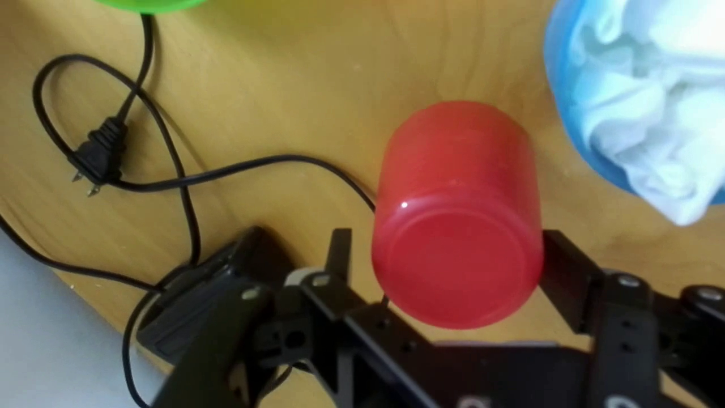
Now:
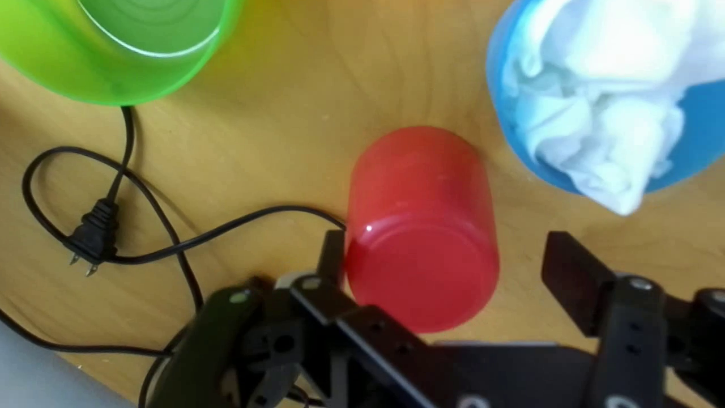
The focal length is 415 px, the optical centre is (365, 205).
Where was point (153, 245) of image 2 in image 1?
[157, 174]
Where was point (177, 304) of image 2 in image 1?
[174, 239]
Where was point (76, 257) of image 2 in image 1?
[79, 174]
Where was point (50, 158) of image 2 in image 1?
[64, 65]
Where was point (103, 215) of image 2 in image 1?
[111, 134]
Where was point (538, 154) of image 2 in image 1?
[593, 139]
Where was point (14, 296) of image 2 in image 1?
[15, 203]
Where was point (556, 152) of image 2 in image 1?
[615, 139]
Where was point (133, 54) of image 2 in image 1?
out of view
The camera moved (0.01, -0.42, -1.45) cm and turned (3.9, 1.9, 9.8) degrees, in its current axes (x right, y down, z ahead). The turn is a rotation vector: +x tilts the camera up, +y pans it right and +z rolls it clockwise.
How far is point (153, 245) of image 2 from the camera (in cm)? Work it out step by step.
Match in image 1: (157, 174)
Lens distortion: small
Without the rotation = (157, 174) rotated by (-3.9, -1.9, -9.8) degrees = (140, 240)
Shift in x = 140 - 153 = -13 px
Pixels from centre = 140 - 365 = -225 px
Depth = (focal length · move right - pixels from centre · move ahead) / shift = (415 · 0.01 - (-225) · (-1.45)) / (-13) = (4.15 - 326.25) / (-13) = -322.1 / (-13) = 24.8 cm
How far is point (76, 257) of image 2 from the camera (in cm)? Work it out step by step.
Match in image 1: (79, 174)
Lens distortion: small
Without the rotation = (79, 174) rotated by (-3.9, -1.9, -9.8) degrees = (59, 253)
Shift in x = 59 - 76 = -17 px
Pixels from centre = 59 - 365 = -306 px
Depth = (focal length · move right - pixels from centre · move ahead) / shift = (415 · 0.01 - (-306) · (-1.45)) / (-17) = (4.15 - 443.7) / (-17) = -439.55 / (-17) = 25.9 cm
